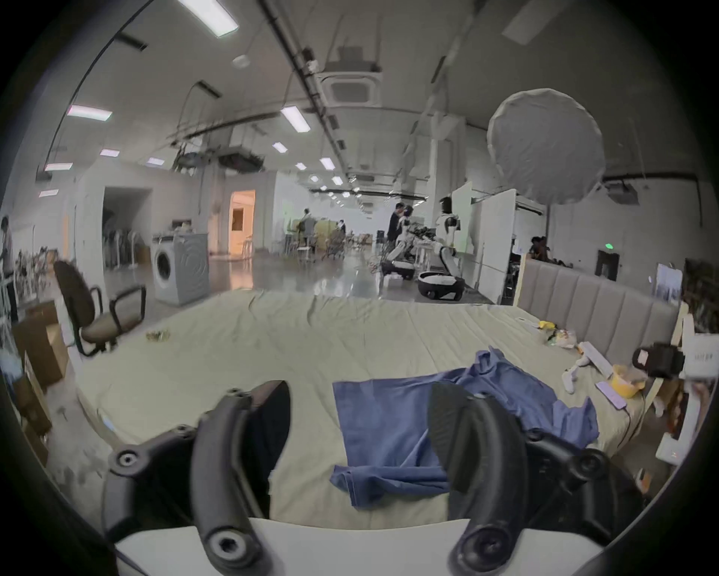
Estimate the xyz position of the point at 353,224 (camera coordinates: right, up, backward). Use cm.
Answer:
(-23.1, 229.1, -731.5)

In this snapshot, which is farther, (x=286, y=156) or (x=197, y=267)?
(x=286, y=156)

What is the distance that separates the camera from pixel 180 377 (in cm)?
40.2

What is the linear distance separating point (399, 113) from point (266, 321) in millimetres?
7312

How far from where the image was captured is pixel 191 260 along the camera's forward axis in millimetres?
1989

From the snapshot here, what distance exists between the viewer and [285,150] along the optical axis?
6516 mm

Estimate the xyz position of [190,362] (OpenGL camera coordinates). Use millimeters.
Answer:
(-495, -214, -473)

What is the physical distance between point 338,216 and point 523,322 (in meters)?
7.20

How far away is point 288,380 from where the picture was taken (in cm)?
48.8

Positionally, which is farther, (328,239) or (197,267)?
(328,239)

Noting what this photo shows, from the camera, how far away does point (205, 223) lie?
586.4 cm

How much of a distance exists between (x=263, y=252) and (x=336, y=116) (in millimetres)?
5292

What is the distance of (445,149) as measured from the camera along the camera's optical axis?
17.174ft

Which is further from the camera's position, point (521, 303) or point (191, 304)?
point (191, 304)

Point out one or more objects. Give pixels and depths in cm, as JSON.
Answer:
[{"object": "shirt", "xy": [393, 425], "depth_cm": 36.9}]

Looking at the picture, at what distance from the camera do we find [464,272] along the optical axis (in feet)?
14.10

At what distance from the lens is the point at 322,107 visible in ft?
12.06

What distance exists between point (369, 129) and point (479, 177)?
4.19m
